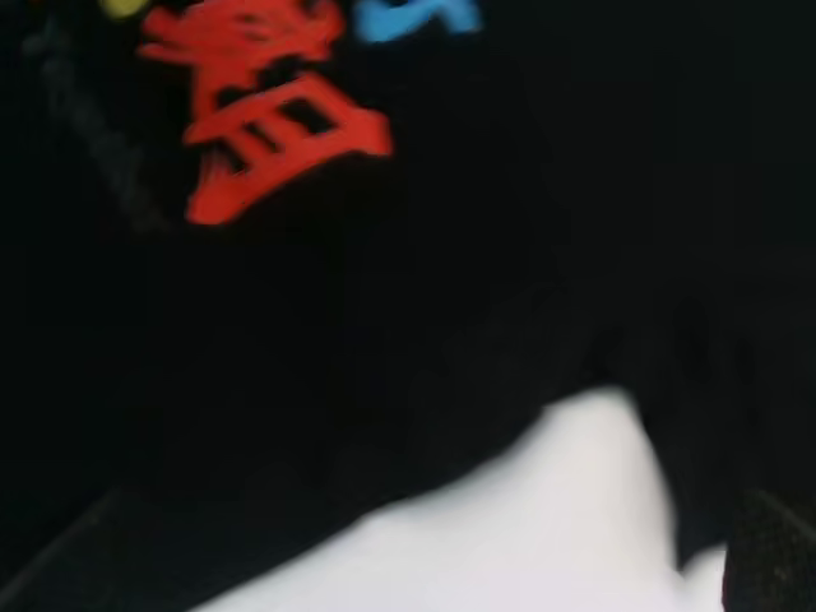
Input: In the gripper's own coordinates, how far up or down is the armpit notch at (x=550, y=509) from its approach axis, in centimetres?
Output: 11.2 cm down
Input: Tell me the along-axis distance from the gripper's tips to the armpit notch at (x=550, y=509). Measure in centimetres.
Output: 14.4 cm
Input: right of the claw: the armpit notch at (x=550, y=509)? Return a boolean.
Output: true
